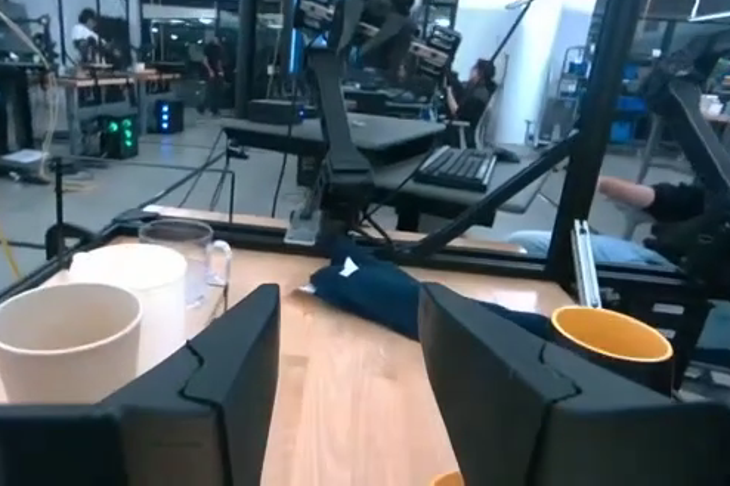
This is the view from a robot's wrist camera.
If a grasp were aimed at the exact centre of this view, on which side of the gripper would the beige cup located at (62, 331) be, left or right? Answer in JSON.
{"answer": "left"}
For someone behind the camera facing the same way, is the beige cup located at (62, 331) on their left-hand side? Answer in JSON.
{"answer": "yes"}
